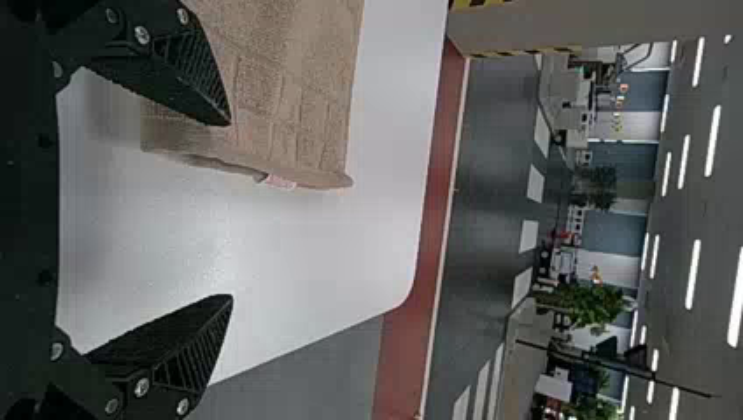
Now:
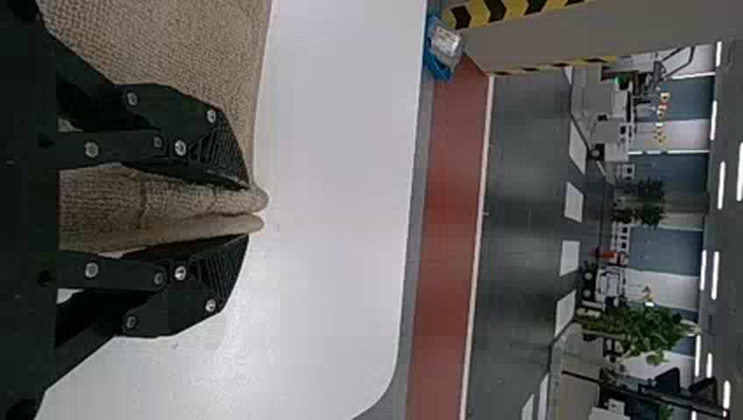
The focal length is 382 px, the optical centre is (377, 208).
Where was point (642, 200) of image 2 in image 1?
[596, 185]
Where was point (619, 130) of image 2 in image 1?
[581, 117]
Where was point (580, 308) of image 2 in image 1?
[536, 284]
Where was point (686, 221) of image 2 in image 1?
[633, 206]
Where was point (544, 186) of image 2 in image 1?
[509, 167]
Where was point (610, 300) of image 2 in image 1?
[563, 277]
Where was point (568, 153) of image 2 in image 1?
[533, 137]
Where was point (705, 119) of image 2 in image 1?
[657, 112]
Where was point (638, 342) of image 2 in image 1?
[584, 315]
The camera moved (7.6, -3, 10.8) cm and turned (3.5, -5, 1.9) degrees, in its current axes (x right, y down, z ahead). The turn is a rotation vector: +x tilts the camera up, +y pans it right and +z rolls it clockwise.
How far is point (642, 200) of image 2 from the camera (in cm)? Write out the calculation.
Same point in image 1: (596, 185)
Lens distortion: small
Without the rotation = (596, 185) rotated by (-3.5, 5, -1.9) degrees = (642, 200)
Parallax in x = 642 - 642 = 0 px, too small to triangulate
Depth by eye ~ 1248.5 cm
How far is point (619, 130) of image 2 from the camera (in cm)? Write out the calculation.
Same point in image 1: (581, 117)
Lens distortion: small
Without the rotation = (581, 117) rotated by (-3.5, 5, -1.9) degrees = (620, 130)
Parallax in x = 620 - 619 = 1 px, too small to triangulate
Depth by eye ~ 719.9 cm
